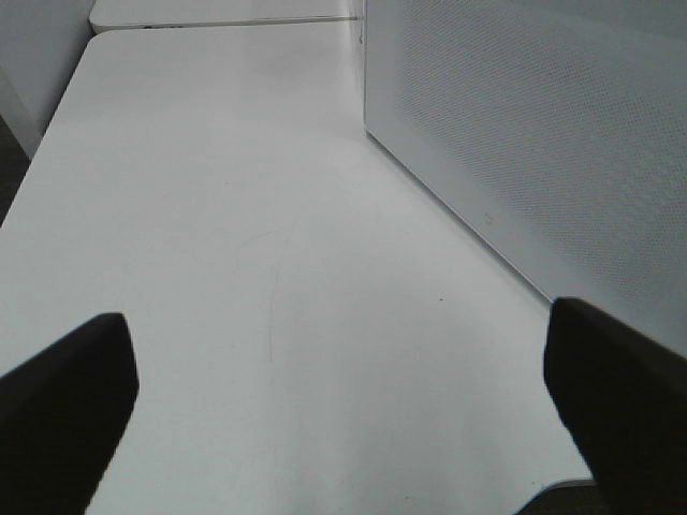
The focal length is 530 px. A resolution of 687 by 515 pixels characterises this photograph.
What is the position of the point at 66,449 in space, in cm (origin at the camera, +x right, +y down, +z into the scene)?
(-4.9, 3.8, 9.4)

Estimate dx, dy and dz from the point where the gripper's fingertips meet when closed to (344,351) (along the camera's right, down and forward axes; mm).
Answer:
(2, 56, 276)

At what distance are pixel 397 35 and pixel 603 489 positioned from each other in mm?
386

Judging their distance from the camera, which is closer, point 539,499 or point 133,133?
point 539,499

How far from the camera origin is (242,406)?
373 millimetres

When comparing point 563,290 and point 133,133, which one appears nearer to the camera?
point 563,290

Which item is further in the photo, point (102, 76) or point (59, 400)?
point (102, 76)

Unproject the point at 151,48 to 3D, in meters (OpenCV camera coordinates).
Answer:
(-0.237, -0.231, 0.666)

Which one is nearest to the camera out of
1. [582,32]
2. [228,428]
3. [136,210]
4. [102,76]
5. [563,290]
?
[582,32]

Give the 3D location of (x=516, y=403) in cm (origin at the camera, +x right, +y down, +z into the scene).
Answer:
(12.1, 11.8, 37.0)

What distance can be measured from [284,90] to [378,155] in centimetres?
15.0

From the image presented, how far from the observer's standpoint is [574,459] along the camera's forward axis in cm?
34.6

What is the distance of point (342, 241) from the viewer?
464 millimetres

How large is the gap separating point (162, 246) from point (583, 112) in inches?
13.60

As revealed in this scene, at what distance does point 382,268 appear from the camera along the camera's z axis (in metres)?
0.444

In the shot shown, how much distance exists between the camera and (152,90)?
611 millimetres

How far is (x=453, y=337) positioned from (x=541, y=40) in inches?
8.45

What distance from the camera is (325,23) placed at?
0.697 metres

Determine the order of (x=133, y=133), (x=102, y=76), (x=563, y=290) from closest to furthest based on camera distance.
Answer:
(x=563, y=290) → (x=133, y=133) → (x=102, y=76)

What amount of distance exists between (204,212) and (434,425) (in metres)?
0.273

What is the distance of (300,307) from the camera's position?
0.422 meters

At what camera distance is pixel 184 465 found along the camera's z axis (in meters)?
0.349

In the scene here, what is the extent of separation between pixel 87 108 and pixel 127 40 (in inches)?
5.50

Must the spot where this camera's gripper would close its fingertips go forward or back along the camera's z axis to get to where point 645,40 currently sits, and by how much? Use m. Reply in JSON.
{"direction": "forward", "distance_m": 0.137}

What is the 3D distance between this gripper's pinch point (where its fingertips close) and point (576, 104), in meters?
0.255

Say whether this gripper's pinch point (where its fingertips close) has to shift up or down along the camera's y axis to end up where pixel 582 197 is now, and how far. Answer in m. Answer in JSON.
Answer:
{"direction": "up", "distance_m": 0.054}

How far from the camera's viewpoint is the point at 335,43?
0.665 metres
